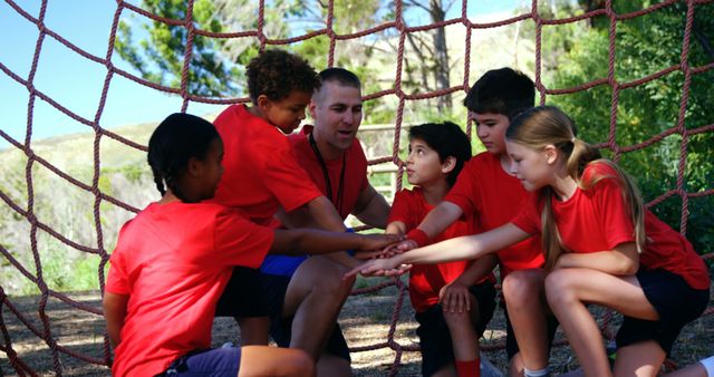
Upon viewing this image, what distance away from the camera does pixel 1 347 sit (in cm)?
353

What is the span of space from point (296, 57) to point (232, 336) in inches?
73.7

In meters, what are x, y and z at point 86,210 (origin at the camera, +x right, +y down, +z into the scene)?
(-3.13, 0.25, 11.00)

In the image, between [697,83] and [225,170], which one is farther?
[697,83]

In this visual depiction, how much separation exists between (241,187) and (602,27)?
35.3 feet

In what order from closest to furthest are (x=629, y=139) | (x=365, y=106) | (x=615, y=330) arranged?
(x=615, y=330)
(x=629, y=139)
(x=365, y=106)

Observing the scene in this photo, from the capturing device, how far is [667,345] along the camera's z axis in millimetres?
2750

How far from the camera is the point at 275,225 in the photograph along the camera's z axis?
3.06 metres

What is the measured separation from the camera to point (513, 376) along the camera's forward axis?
296 cm

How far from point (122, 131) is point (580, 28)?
22221 millimetres

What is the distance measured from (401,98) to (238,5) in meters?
15.5

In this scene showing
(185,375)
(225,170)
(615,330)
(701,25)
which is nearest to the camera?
(185,375)

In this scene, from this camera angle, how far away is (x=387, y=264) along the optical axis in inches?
112

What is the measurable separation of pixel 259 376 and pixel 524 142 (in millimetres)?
989

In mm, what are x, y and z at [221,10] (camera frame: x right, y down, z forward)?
(-2661, -3493, 18688)

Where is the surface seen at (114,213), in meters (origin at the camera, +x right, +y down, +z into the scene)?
(-3.32, 0.34, 13.01)

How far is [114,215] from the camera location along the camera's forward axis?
13.0 meters

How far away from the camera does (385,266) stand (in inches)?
112

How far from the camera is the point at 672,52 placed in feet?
23.6

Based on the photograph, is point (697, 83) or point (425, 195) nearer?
point (425, 195)

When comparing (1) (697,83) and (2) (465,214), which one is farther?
(1) (697,83)

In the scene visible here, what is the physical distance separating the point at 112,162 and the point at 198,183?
2234 cm

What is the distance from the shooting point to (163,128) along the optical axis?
2475 mm
